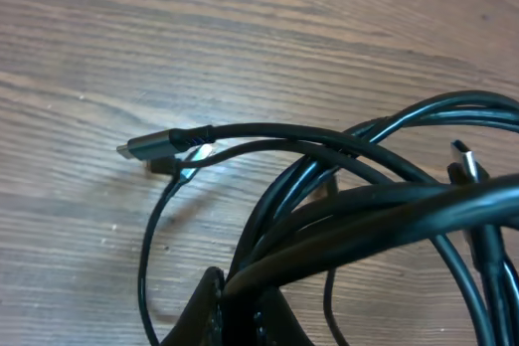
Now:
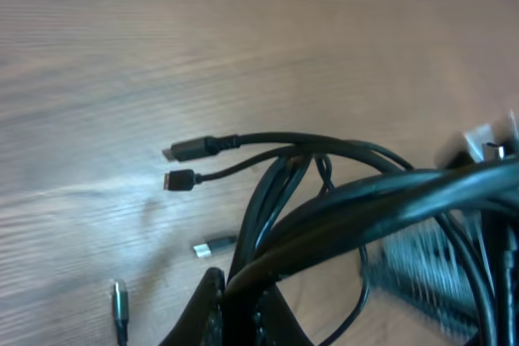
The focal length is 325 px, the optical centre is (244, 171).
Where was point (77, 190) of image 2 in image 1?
[116, 105]
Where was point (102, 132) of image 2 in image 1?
[170, 52]
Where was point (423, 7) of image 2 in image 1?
out of view
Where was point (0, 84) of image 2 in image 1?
out of view
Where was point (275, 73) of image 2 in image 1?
[396, 61]
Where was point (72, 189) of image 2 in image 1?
[111, 102]
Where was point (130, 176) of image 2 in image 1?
[181, 113]
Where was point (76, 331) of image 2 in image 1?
[52, 263]
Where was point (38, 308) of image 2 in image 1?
[22, 220]
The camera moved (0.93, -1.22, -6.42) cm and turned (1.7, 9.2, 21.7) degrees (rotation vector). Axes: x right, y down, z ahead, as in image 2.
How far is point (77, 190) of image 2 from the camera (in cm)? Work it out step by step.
Match in image 1: (116, 105)
Lens distortion: small
Without the rotation = (116, 105) rotated by (-1.7, -9.2, -21.7) degrees = (37, 176)
Disparity in x = 37 - 77 = -40 px
Pixels from centre = 37 - 244 = -207 px
Depth = (focal length × move right - pixels from centre × move ahead) / disparity = (325 × 0.93 - (-207) × (-6.42)) / (-40) = (302.25 - 1328.94) / (-40) = -1026.69 / (-40) = 25.7 cm
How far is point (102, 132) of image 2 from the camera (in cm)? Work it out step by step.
Match in image 1: (170, 52)
Lens distortion: small
Without the rotation = (170, 52) rotated by (-1.7, -9.2, -21.7) degrees = (75, 103)
Disparity in y = 103 - 132 = -29 px
Pixels from centre = 103 - 171 = -68 px
Depth = (focal length × move down - pixels from centre × move ahead) / disparity = (325 × (-1.22) - (-68) × (-6.42)) / (-29) = (-396.5 - 436.56) / (-29) = -833.06 / (-29) = 28.7 cm
